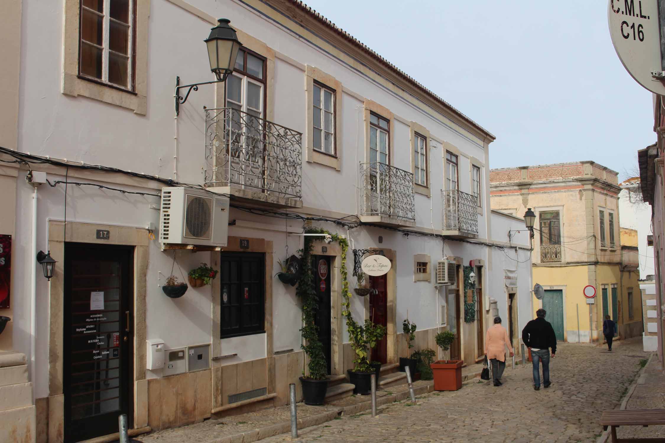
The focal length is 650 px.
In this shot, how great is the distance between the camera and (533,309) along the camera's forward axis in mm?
29281

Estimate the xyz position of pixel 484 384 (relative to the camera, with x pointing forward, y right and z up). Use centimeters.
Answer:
(1404, 327, -352)

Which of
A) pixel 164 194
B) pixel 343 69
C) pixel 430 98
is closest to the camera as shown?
pixel 164 194

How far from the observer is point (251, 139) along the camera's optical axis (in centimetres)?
932

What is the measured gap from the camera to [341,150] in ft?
41.1

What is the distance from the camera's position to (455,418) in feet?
32.4

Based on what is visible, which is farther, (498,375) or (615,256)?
(615,256)

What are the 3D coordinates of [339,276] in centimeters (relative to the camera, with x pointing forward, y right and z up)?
(1223, 13, -103)

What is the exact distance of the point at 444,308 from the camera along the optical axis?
1712 cm

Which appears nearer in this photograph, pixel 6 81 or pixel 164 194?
pixel 6 81

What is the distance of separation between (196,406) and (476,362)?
39.8 ft

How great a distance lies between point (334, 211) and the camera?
39.8 feet

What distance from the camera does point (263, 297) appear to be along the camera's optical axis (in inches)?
400

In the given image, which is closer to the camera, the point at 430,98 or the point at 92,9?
the point at 92,9

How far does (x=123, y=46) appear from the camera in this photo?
26.0 feet

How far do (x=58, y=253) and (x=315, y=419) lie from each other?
4.40 metres

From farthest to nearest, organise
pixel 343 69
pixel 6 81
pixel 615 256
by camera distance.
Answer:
pixel 615 256 > pixel 343 69 > pixel 6 81

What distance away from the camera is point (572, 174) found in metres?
31.0

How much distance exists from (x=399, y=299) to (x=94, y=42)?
29.8 feet

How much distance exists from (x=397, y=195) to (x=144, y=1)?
7154 millimetres

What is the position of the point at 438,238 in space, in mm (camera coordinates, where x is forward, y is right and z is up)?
(16984, 2766, -435)

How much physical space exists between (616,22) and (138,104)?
5.65 meters

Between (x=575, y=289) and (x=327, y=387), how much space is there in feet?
74.9
